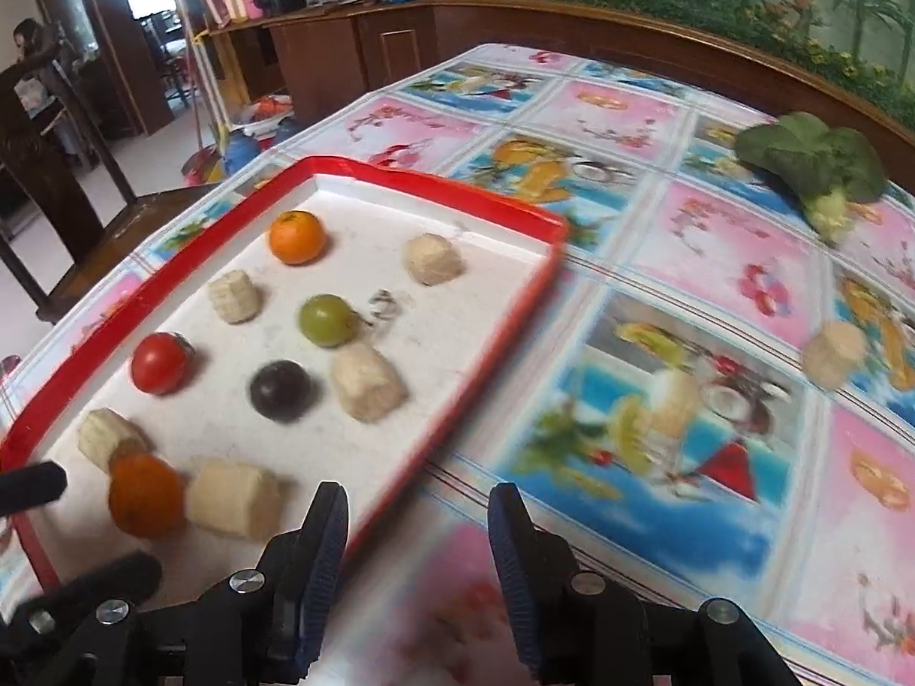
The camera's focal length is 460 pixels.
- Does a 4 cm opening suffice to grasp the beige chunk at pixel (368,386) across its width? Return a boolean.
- True
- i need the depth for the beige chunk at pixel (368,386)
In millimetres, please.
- 182 mm.
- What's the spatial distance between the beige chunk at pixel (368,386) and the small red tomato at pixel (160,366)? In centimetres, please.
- 11.1 cm.
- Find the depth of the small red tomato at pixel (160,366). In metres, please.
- 0.205 m.
